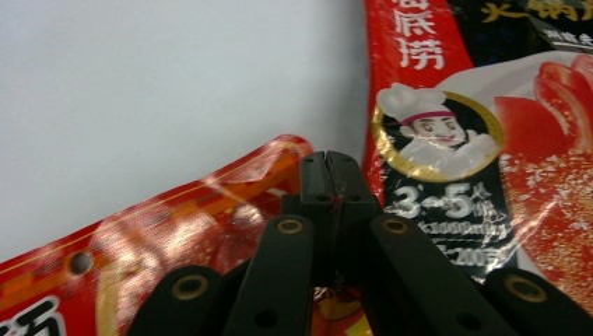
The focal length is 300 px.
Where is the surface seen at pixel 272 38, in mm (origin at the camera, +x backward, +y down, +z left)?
(-159, -68, 13)

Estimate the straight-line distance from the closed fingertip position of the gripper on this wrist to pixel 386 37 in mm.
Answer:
66

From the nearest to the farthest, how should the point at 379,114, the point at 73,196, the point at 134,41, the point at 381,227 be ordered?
the point at 381,227
the point at 379,114
the point at 73,196
the point at 134,41

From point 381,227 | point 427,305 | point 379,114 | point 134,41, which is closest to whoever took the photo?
point 427,305

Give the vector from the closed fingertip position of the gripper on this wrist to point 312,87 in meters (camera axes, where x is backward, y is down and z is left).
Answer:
(-0.033, -0.046, 0.002)

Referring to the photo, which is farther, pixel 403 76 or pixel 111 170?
pixel 111 170

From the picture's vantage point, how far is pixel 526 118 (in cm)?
9.4

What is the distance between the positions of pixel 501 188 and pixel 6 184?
7.44 inches

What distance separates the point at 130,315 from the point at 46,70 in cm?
13.4

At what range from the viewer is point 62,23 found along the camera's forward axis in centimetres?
16.6

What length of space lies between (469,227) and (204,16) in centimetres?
16.3

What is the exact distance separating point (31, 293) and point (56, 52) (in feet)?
0.403

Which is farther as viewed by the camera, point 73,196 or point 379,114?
point 73,196

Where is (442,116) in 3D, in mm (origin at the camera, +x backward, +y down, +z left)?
(-98, -17, -47)

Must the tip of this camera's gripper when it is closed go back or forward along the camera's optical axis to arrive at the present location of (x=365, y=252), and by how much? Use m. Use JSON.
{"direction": "back", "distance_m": 0.041}

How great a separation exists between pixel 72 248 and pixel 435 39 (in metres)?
0.160

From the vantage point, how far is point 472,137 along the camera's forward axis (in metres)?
0.092

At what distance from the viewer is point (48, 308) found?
0.334ft

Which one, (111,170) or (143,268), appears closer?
(143,268)

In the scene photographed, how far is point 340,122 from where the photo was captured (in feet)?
0.456

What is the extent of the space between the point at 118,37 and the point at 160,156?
0.079m

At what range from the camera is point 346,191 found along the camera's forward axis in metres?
0.076

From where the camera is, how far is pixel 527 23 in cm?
12.5

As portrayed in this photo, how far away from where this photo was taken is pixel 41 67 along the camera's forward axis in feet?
0.508

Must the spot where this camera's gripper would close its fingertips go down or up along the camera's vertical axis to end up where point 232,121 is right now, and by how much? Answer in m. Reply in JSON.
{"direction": "up", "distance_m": 0.029}

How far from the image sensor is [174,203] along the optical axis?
0.109m

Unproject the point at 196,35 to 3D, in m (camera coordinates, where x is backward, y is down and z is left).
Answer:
(-0.161, -0.071, 0.053)
